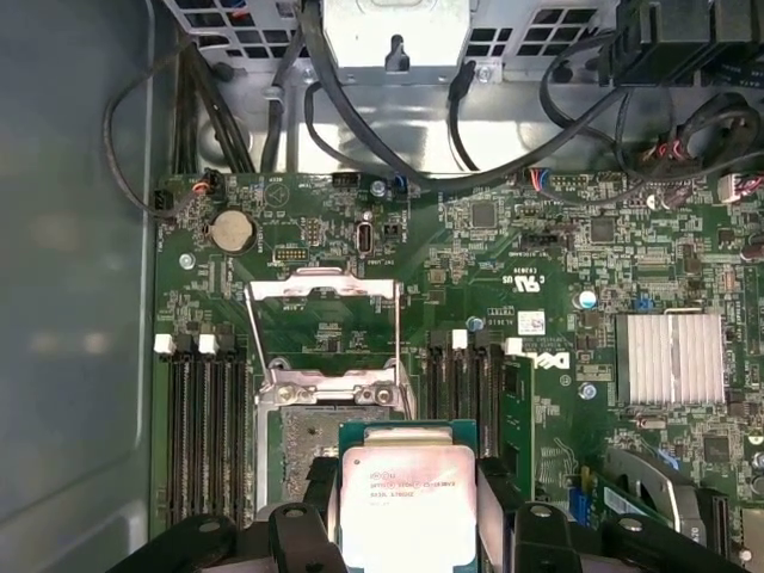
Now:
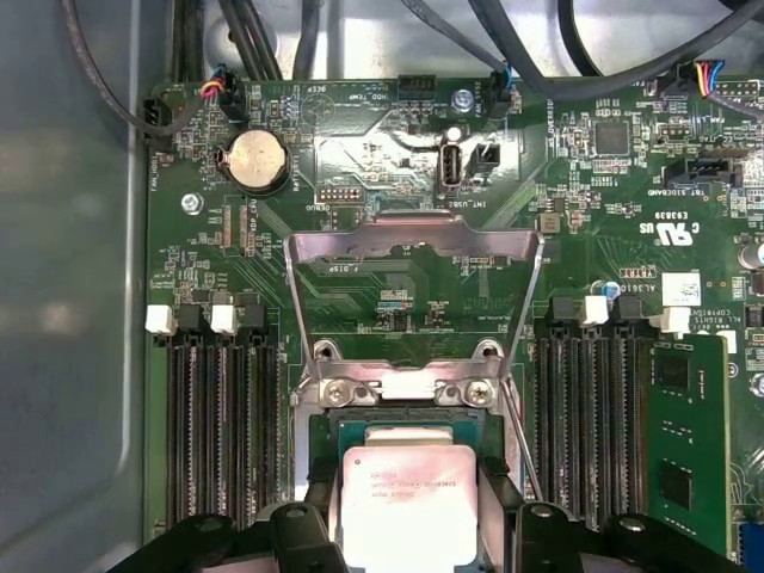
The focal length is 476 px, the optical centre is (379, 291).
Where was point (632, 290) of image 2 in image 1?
[496, 324]
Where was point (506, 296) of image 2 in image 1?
[407, 328]
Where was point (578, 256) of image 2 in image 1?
[458, 299]
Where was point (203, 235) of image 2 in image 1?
[194, 283]
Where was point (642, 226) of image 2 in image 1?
[504, 278]
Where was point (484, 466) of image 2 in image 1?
on the gripper
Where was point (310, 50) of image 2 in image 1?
[274, 146]
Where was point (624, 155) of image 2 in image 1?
[492, 227]
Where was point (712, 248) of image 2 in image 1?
[553, 294]
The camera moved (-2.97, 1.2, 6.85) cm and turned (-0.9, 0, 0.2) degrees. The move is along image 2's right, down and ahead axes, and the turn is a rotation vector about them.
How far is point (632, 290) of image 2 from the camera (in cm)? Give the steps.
Same point in image 1: (496, 324)
Lens distortion: small
With the camera's turn undone = (496, 324) rotated by (0.9, 0, -0.2) degrees = (496, 316)
Disparity in x = 496 - 632 = -136 px
Pixels from centre = 496 - 379 = 117 px
Depth = (focal length × move right - pixels from centre × move ahead) / disparity = (476 × (-2.97) - 117 × 6.85) / (-136) = (-1413.72 - 801.45) / (-136) = -2215.17 / (-136) = 16.3 cm
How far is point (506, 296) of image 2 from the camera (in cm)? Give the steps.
Same point in image 1: (407, 328)
Lens distortion: small
With the camera's turn undone = (407, 328) rotated by (0.9, 0, -0.2) degrees = (407, 320)
Disparity in x = 407 - 506 = -99 px
Pixels from centre = 407 - 379 = 28 px
Depth = (focal length × move right - pixels from centre × move ahead) / disparity = (476 × (-2.97) - 28 × 6.85) / (-99) = (-1413.72 - 191.8) / (-99) = -1605.52 / (-99) = 16.2 cm
